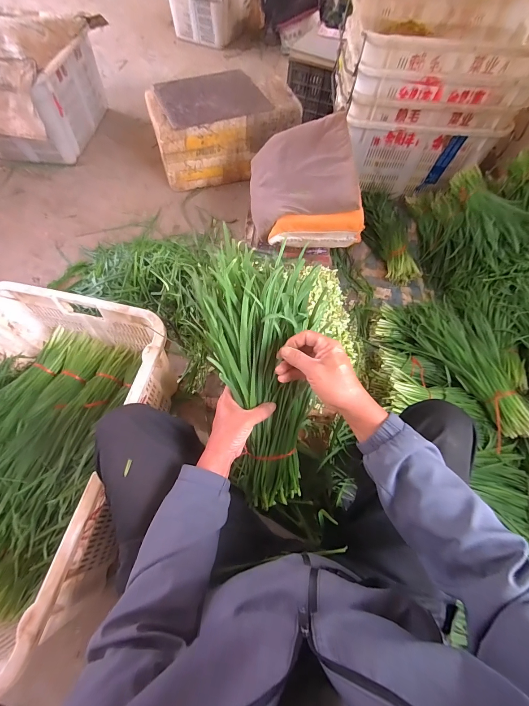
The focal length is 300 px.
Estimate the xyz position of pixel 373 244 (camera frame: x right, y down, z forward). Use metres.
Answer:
(0.469, -0.465, 1.272)

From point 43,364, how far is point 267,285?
70.2cm

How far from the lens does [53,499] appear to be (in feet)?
1.99

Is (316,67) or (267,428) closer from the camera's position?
(267,428)

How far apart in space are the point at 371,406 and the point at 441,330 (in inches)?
29.00

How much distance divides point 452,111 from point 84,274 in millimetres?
1512

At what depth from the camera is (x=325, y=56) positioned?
152.8 centimetres

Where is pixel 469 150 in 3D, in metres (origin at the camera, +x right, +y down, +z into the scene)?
(0.806, -0.797, 1.164)

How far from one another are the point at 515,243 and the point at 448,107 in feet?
1.78

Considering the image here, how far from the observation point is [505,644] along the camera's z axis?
26.0 cm

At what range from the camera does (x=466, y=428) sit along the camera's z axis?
519 millimetres

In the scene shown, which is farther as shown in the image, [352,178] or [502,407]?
[352,178]

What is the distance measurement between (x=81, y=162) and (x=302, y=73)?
4.173 ft

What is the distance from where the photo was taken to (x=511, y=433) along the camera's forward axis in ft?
2.72

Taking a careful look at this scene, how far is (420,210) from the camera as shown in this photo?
132.3 centimetres

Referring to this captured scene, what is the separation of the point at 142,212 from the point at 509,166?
5.051 feet

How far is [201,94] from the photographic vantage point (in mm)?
1289

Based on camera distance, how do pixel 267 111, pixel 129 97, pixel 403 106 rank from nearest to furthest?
pixel 403 106 → pixel 267 111 → pixel 129 97

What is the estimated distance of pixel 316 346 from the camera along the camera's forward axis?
425mm

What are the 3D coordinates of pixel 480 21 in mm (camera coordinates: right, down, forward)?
(823, -1262, 1129)

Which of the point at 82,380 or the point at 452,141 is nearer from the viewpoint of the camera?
the point at 82,380

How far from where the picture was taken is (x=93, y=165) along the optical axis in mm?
1611

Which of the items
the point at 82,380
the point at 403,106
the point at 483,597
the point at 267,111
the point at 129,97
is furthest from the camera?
the point at 129,97
